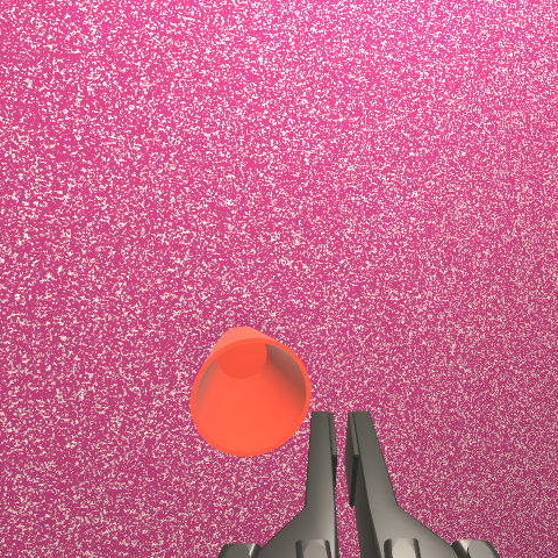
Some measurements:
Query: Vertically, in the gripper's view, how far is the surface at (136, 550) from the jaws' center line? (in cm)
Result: down 25.9 cm
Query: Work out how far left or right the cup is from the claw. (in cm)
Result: left 5.9 cm
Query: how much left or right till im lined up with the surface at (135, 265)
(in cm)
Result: left 16.0 cm
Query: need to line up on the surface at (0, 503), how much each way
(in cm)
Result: left 26.0 cm / down 19.3 cm
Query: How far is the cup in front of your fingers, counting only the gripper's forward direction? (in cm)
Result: 13.9 cm
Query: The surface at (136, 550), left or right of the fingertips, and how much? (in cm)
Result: left 16.4 cm
